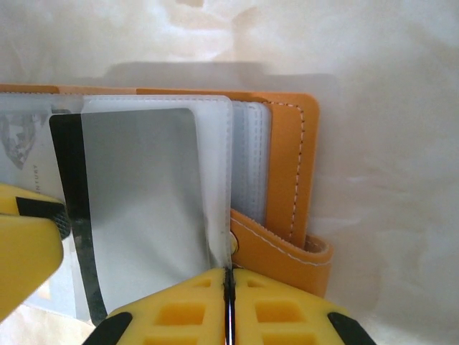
Could you estimate how far the sleeve at (215, 115) is from the fingertips of the gripper?
(A) 11.4 centimetres
(B) 5.5 centimetres
(B) 5.5 centimetres
